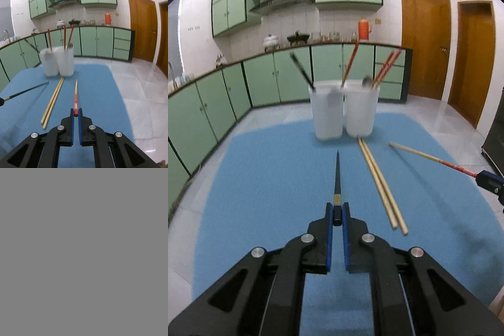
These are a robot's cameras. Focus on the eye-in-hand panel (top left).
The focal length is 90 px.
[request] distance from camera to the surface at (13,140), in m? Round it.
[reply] 0.13 metres.
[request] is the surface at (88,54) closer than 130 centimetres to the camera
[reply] No.
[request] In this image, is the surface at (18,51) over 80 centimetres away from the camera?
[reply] Yes.
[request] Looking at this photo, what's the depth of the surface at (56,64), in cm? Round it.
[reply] 36 centimetres.
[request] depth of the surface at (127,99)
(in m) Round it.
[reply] 0.90 metres.
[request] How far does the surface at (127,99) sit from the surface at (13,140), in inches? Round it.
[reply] 41 inches.
